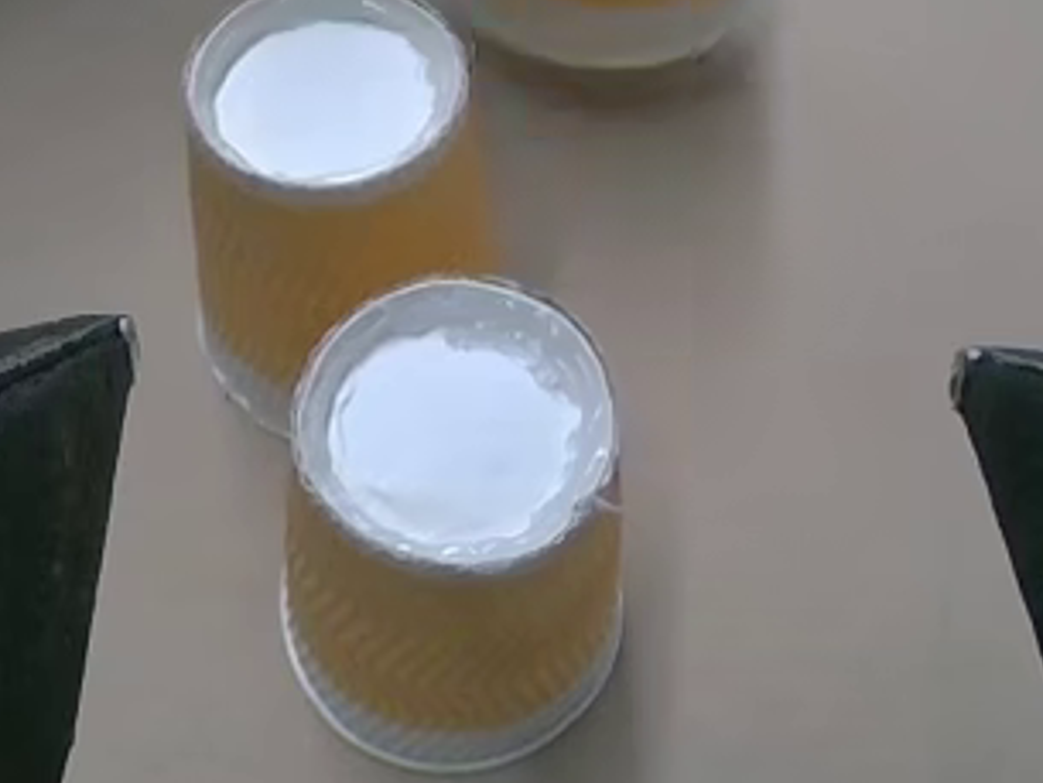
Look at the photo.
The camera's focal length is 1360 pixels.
Tell me the width of the paper cup located at [453, 555] in the real world.
Options: 5.5 cm | 3.7 cm
5.5 cm
Tell me how far into the scene the paper cup located at [453, 555] sits, measured from the camera.
Options: 4.5 cm | 2.1 cm | 20.4 cm | 9.6 cm
20.4 cm
